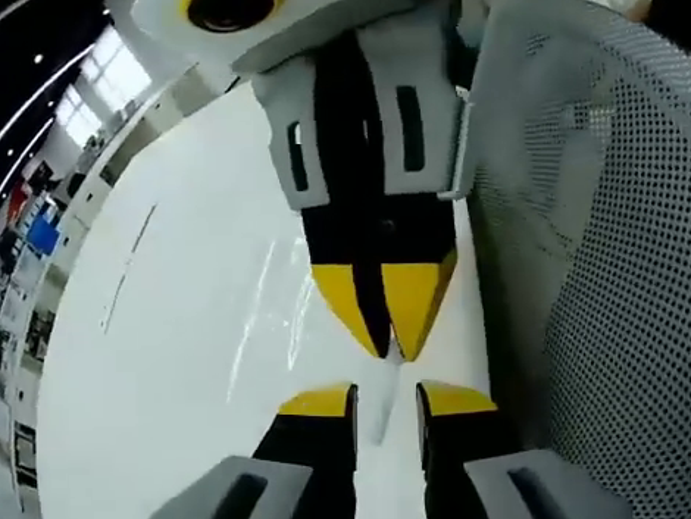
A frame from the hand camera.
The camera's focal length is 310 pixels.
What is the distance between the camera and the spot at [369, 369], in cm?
Around 20.6 centimeters.

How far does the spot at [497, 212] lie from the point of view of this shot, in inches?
8.4 inches.

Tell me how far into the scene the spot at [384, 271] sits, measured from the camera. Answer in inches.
4.2 inches or so.

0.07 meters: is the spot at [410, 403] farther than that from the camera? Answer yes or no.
yes

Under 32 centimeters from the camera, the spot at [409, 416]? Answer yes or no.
yes

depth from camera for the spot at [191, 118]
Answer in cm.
Close to 84.5 centimeters.

